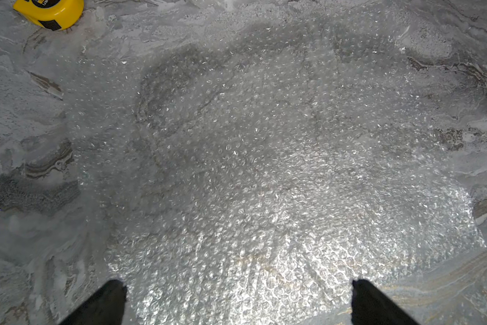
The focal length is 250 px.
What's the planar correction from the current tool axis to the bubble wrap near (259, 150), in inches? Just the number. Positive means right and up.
(0.8, -1.1)
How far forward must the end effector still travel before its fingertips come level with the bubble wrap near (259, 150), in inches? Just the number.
7.4
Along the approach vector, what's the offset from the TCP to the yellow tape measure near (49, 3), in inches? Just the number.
9.6
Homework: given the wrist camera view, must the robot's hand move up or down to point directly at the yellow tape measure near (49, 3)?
up
